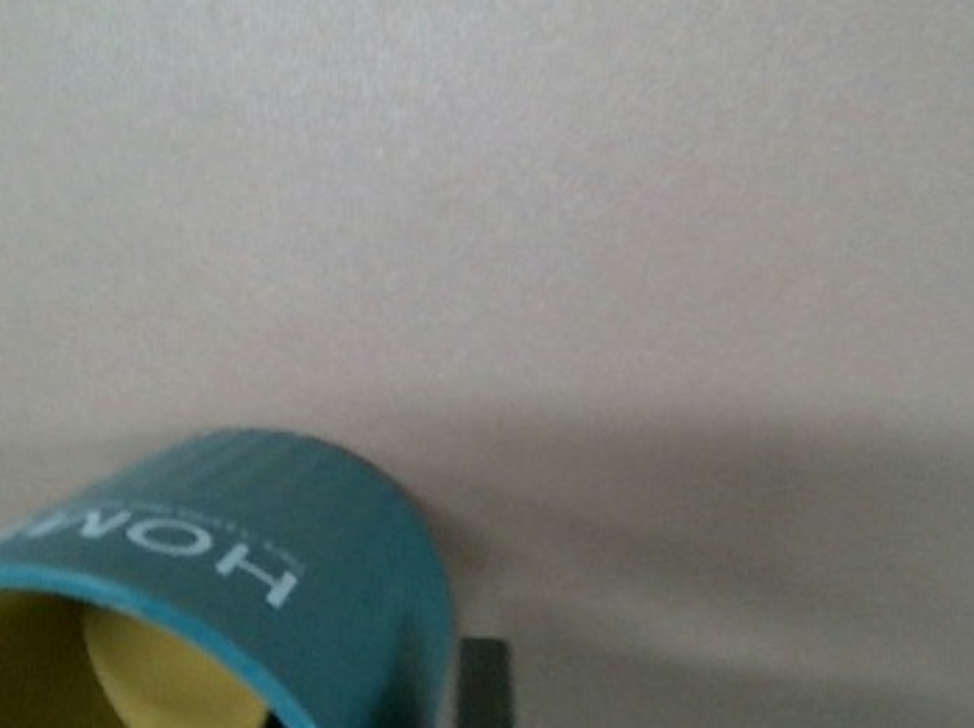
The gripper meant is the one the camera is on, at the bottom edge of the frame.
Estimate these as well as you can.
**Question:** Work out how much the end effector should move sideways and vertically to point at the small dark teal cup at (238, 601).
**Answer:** 0.019 meters to the left / 0.028 meters up

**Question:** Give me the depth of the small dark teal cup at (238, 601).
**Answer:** 0.132 meters

